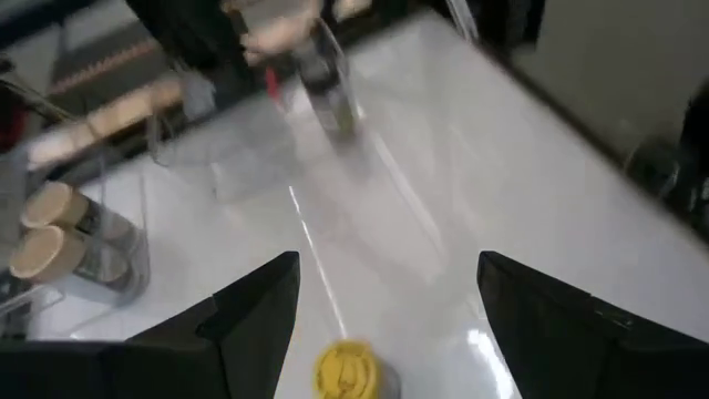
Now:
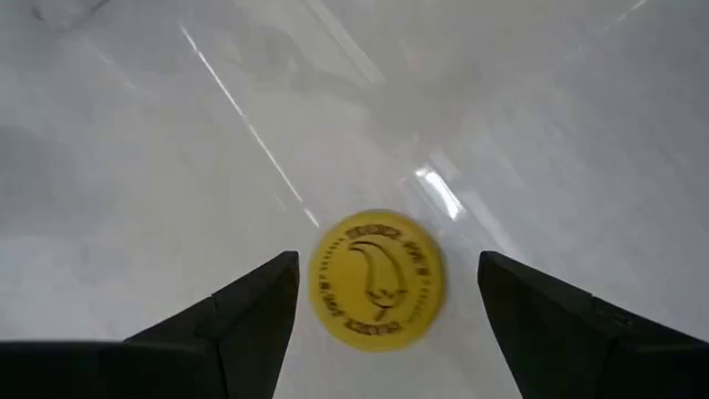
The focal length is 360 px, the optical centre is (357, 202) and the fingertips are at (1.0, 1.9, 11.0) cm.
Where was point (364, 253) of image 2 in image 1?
[341, 361]
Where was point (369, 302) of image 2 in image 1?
[337, 386]
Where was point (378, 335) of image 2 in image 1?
out of view
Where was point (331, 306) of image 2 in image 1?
[319, 385]
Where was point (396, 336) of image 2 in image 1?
out of view
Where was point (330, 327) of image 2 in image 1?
[316, 398]
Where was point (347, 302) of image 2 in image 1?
[327, 385]
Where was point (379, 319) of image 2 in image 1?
[340, 397]
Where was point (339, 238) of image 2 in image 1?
[331, 350]
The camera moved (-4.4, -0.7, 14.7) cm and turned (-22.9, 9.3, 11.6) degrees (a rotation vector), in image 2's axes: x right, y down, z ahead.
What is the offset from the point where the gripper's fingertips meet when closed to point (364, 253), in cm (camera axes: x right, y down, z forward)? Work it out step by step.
In image 1: (341, 361)
Lens distortion: small
With the camera's turn undone = (341, 361) rotated by (22.9, -9.3, -11.6) degrees = (301, 215)
Parallax in x = 301 - 364 = -63 px
Pixels from centre = 301 - 357 = -56 px
Depth = (focal length * move right - pixels from centre * move ahead) / parallax = (360 * (-4.4) - (-56) * 14.7) / (-63) = (-1584 - (-823.2)) / (-63) = -760.8 / (-63) = 12.1 cm
Right of the camera = (x - centre x) * depth / focal length = (364 - 357) * 12.1 / 360 = 0.2 cm
Down from the camera = (y - centre y) * depth / focal length = (253 - 202) * 12.1 / 360 = 1.7 cm
Offset = (right, down, depth) - fingertips = (0.2, 1.7, 12.1) - (1.0, 1.9, 11.0) = (-0.8, -0.2, 1.1) cm
Would the fingertips close on that exact spot? maybe
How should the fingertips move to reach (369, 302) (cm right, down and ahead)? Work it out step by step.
In image 1: (337, 386)
Lens distortion: small
With the camera's turn undone = (337, 386) rotated by (22.9, -9.3, -11.6) degrees = (303, 236)
Parallax in x = 303 - 369 = -66 px
Pixels from centre = 303 - 357 = -54 px
Depth = (focal length * move right - pixels from centre * move ahead) / parallax = (360 * (-4.4) - (-54) * 14.7) / (-66) = (-1584 - (-793.8)) / (-66) = -790.2 / (-66) = 12.0 cm
Right of the camera = (x - centre x) * depth / focal length = (369 - 357) * 12.0 / 360 = 0.4 cm
Down from the camera = (y - centre y) * depth / focal length = (302 - 202) * 12.0 / 360 = 3.3 cm
Offset = (right, down, depth) - fingertips = (0.4, 3.3, 12.0) - (1.0, 1.9, 11.0) = (-0.6, 1.4, 1.0) cm
Would the fingertips close on that exact spot? maybe
